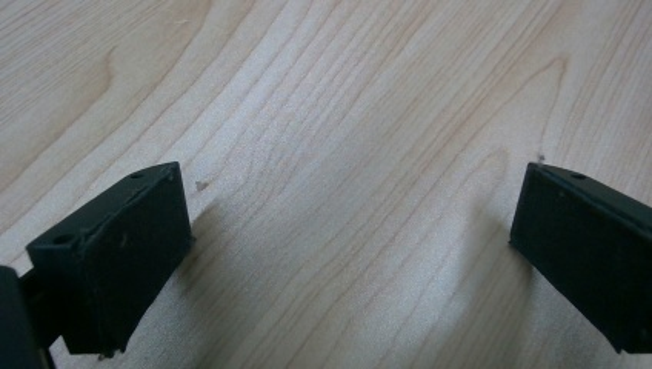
Query: Which one is deeper in the image, point (63, 36) or point (591, 271)?
Result: point (63, 36)
Query: Give me the direct distance from point (409, 145) to point (642, 228).
Result: around 7.4 cm
Query: Distance of point (419, 263) from the lens?
Result: around 11.2 cm
Query: Determine whether point (409, 145) is positioned at a distance of less than 10 cm from the camera.
Result: no
Query: Point (337, 208) is how far from the camera?
Result: around 11.8 cm
Query: How far does the camera sit from point (642, 228)?
Result: around 6.3 cm
